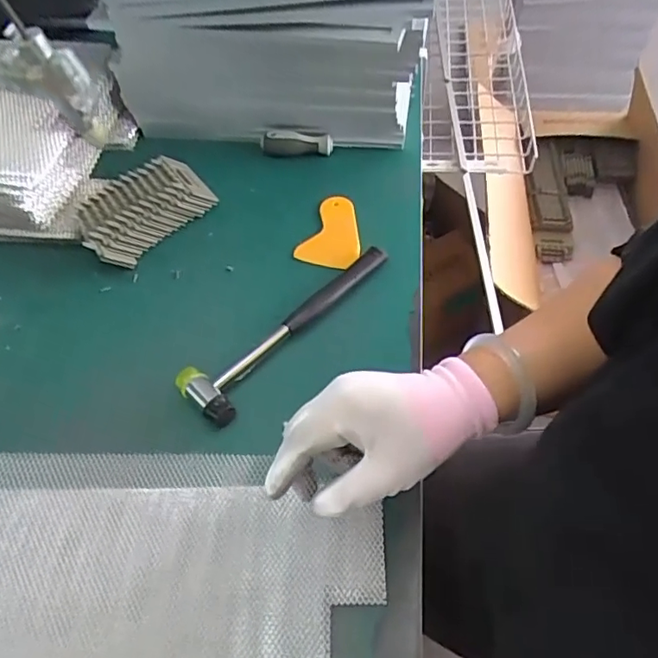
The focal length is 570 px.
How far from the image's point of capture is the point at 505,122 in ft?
3.301

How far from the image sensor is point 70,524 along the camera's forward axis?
413 mm

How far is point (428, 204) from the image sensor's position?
1291 millimetres

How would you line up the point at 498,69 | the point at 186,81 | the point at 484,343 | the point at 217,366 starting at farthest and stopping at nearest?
the point at 498,69, the point at 186,81, the point at 217,366, the point at 484,343

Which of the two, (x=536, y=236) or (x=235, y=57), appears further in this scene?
(x=536, y=236)

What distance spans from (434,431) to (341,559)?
130 millimetres

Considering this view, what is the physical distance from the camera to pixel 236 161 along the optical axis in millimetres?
686

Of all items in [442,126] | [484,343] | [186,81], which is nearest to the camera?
[484,343]

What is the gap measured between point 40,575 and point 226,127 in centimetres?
54.6

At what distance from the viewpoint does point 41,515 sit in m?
0.409

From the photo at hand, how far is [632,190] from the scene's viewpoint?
1154mm

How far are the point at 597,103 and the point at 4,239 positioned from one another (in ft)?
5.303

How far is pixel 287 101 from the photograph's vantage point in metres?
0.664

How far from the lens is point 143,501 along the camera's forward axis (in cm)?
42.7

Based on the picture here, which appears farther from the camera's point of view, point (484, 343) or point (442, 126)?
point (442, 126)

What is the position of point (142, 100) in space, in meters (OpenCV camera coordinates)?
(-0.230, -0.281, 0.696)

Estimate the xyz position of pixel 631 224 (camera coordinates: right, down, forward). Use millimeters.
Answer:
(610, -212, 1140)

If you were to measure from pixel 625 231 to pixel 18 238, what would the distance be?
104.6 centimetres

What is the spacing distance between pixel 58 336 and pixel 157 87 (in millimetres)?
320

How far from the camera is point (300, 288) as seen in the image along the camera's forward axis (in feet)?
1.927

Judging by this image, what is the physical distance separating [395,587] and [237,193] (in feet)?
1.499

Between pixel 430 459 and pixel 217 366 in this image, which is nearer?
pixel 430 459

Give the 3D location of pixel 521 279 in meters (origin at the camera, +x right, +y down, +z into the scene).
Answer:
(0.403, -0.104, 1.185)
